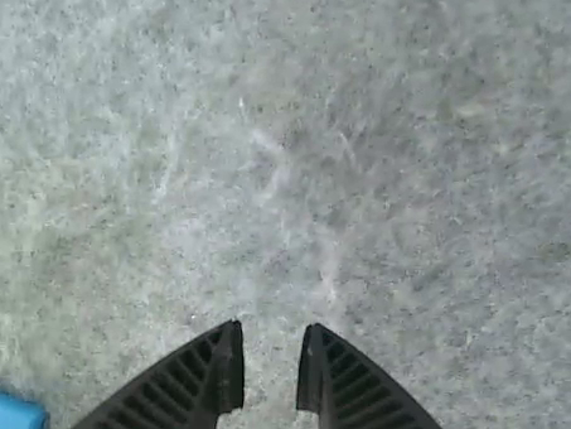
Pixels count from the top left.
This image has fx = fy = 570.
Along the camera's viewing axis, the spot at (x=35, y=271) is 208 millimetres out.
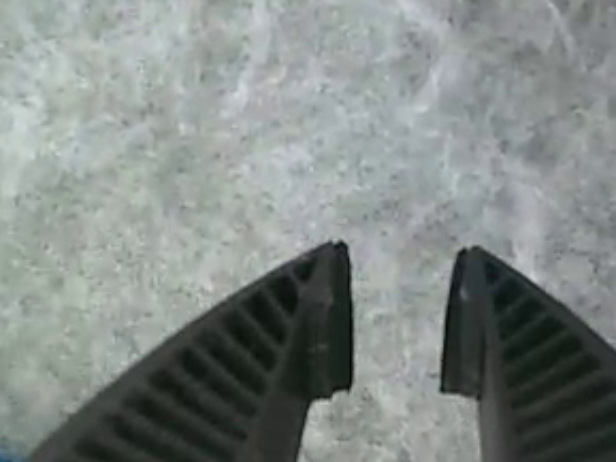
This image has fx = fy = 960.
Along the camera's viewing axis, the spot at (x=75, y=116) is 208 millimetres out.
